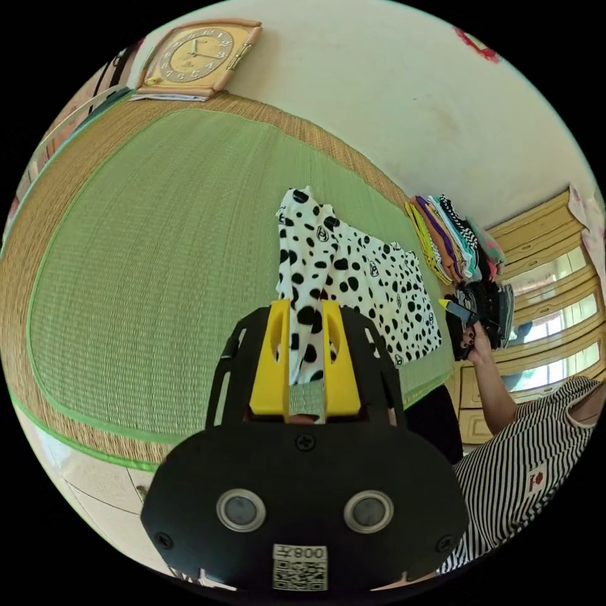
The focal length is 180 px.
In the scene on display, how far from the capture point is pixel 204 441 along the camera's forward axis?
0.044 meters

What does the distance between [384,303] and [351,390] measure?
0.333m

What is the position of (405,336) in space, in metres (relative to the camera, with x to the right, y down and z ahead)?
(0.235, 0.066, 0.380)

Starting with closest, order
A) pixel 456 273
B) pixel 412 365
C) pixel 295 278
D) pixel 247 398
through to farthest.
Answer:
pixel 247 398, pixel 295 278, pixel 412 365, pixel 456 273

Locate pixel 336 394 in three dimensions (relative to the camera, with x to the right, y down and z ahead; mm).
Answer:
(12, 35, 67)

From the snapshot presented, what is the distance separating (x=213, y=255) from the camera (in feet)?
0.699

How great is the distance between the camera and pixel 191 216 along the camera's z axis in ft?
0.673

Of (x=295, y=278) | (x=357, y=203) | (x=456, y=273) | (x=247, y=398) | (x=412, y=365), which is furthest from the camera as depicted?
(x=456, y=273)

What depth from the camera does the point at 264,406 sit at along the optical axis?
0.063m

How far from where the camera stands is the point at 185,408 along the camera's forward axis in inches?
5.91

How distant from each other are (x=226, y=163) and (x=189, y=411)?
404mm

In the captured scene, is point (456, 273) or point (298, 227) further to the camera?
point (456, 273)

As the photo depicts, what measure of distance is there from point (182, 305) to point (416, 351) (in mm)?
475

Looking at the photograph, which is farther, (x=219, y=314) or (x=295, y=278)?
(x=295, y=278)

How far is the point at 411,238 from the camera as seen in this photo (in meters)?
0.612

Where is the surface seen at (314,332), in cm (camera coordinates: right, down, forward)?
(1.1, 3.2, 23.3)

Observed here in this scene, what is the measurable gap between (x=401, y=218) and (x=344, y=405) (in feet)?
2.574

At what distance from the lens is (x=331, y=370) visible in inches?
3.03

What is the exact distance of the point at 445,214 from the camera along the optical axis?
577 mm

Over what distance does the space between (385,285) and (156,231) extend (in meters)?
0.435

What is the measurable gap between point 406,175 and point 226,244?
1.015 m

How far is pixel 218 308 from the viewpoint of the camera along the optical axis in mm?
201
